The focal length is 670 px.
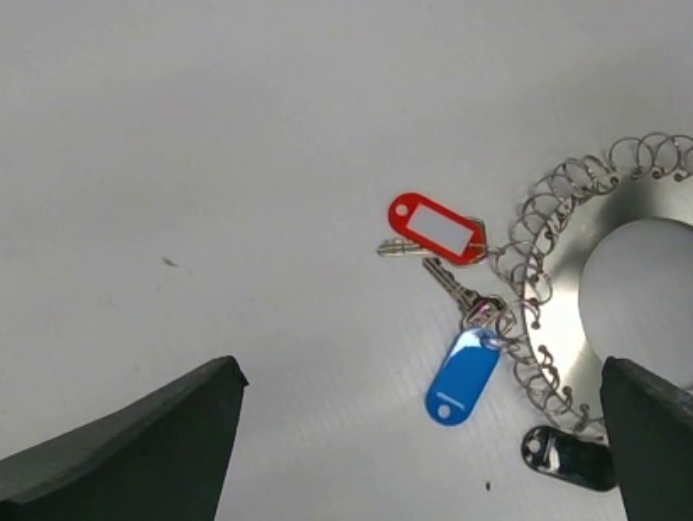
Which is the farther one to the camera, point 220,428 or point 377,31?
point 377,31

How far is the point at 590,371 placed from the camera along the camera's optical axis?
0.979 feet

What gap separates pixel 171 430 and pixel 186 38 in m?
0.267

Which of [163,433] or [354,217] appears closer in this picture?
[163,433]

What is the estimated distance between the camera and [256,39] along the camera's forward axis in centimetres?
33.8

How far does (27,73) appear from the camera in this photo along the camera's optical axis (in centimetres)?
33.7

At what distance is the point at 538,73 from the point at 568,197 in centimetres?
6.6

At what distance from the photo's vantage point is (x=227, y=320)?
1.015ft

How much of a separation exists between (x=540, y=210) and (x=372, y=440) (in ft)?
0.443

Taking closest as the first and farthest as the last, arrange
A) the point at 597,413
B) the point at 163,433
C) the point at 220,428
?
the point at 163,433, the point at 220,428, the point at 597,413

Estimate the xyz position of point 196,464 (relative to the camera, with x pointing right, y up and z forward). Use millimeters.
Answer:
(-27, -38, 124)

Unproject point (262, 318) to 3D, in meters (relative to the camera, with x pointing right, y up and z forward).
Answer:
(-0.038, -0.027, 0.309)

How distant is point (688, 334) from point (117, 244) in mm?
272

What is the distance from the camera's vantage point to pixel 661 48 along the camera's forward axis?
33.2 centimetres

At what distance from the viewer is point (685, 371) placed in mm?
297

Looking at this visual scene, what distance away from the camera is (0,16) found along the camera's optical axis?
0.344 m

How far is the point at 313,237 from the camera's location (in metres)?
0.316

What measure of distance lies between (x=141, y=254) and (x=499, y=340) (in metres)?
0.170

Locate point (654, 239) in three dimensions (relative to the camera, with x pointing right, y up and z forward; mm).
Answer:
(151, 11, 311)

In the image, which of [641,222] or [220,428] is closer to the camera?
[220,428]

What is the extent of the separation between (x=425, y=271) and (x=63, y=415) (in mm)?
173

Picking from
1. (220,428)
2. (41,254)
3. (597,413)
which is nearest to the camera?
(220,428)

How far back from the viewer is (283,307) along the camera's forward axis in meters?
0.310
